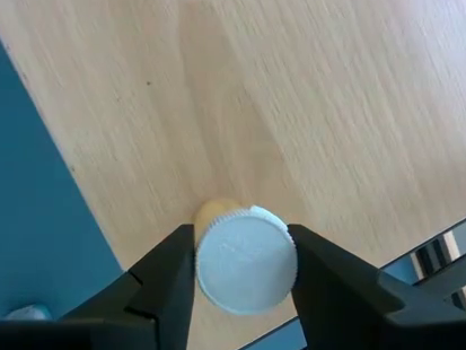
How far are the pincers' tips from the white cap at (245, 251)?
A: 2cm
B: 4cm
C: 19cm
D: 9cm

A

